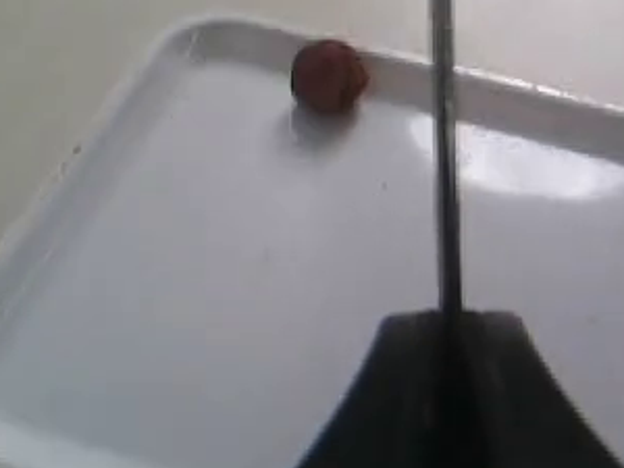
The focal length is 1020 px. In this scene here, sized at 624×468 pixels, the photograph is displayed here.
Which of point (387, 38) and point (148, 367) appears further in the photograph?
point (387, 38)

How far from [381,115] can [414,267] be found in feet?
0.223

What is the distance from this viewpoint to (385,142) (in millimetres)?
365

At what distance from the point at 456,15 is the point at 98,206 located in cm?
16.0

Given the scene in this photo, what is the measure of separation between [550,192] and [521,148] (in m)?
0.022

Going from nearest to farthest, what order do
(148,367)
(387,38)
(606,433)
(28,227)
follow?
(606,433) → (148,367) → (28,227) → (387,38)

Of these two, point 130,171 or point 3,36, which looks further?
point 3,36

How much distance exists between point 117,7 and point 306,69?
0.097 meters

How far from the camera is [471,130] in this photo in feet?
1.204

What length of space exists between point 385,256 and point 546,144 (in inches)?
2.99

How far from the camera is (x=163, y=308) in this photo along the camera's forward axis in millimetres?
329

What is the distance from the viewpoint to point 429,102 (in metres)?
0.375

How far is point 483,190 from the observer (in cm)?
35.1

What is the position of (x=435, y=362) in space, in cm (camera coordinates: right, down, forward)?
(1.2, 1.3, 10.3)

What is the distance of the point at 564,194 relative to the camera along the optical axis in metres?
0.348

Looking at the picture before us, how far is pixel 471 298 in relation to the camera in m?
0.325

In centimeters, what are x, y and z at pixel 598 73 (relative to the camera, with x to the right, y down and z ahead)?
(11.0, -6.1, 38.3)

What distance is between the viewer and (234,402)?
1.014ft

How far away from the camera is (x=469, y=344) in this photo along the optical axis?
0.106 m

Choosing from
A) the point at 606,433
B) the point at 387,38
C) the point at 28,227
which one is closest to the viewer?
the point at 606,433

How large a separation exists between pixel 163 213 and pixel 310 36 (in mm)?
92

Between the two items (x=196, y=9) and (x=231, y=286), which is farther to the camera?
(x=196, y=9)

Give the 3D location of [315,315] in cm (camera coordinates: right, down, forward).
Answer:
(0.1, 2.5, 32.5)
